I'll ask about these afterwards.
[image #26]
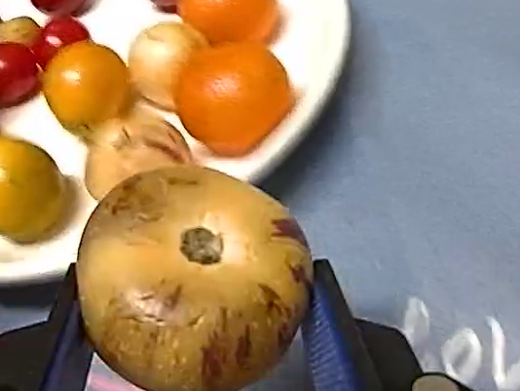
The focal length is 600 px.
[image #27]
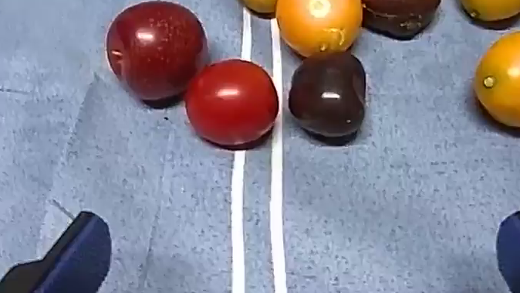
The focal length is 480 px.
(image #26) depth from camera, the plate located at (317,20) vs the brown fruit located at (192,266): farther
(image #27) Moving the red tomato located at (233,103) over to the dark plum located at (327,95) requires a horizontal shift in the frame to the right.
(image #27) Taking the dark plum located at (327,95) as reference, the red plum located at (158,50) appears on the left side in the photo.
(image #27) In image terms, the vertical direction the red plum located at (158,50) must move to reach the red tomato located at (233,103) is down.
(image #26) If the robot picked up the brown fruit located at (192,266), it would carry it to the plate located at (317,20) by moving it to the right in the frame.
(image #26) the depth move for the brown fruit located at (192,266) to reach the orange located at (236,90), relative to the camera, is farther
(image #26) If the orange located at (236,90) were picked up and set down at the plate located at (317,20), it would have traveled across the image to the right.
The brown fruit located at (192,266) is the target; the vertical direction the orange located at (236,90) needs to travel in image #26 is down.
